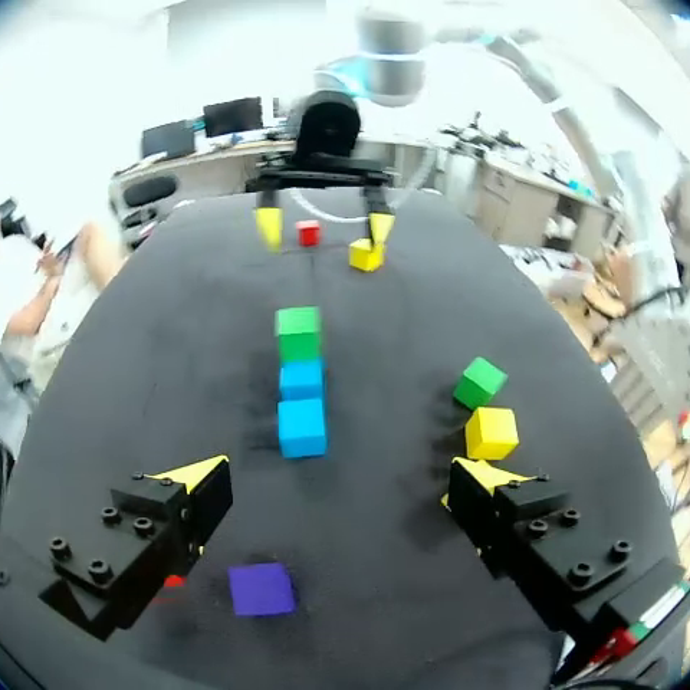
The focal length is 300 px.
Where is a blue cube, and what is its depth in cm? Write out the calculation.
Pixel: (301, 417)
Opposite edges: (299, 400), (304, 456)
Apparent span = sqrt((304 - 299)^2 + (456 - 400)^2) = 56 px
Real span ≈ 4.0 cm
Depth = focal length * real span / apparent span = 300 * 4.0 / 56 = 21.4 cm
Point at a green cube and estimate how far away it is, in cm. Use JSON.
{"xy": [483, 380], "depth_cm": 22.8}
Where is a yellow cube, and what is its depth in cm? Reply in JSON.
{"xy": [492, 437], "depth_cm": 19.0}
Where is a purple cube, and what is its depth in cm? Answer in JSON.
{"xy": [262, 588], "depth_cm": 12.4}
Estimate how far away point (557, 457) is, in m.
0.20
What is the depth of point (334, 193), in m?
0.65
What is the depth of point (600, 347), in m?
1.41
